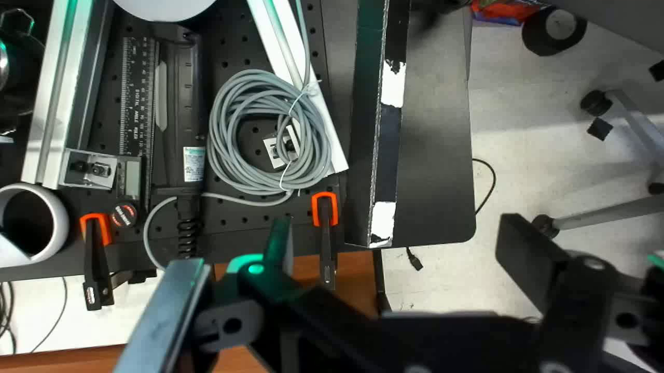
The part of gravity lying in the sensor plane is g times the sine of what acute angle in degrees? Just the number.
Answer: 5
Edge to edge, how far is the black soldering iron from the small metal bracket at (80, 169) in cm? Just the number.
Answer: 4.6
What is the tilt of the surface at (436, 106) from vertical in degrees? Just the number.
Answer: 90
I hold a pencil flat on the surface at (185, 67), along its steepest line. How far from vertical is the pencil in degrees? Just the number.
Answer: 79
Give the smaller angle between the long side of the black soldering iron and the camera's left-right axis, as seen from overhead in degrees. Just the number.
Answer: 88
